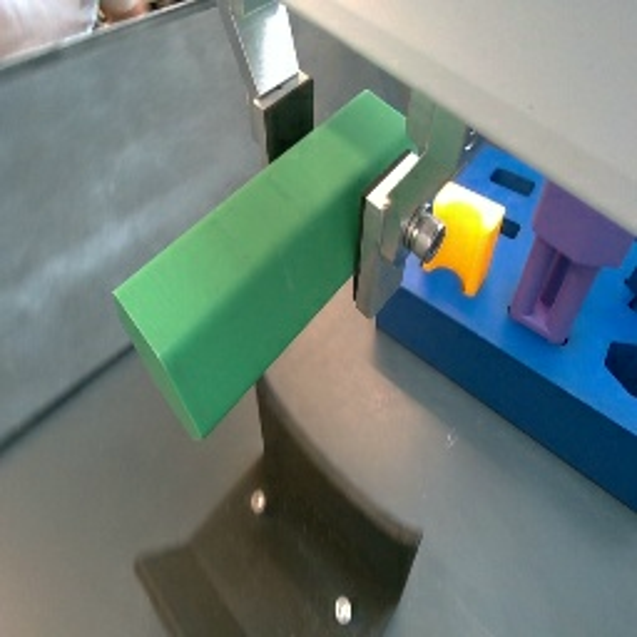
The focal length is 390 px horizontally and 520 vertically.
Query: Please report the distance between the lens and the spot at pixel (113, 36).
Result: 0.377m
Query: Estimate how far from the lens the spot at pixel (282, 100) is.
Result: 0.138m
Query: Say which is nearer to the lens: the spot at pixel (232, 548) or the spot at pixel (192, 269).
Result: the spot at pixel (192, 269)
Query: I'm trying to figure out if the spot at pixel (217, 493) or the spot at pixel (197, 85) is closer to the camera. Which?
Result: the spot at pixel (217, 493)
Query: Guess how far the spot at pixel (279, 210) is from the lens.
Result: 0.118m
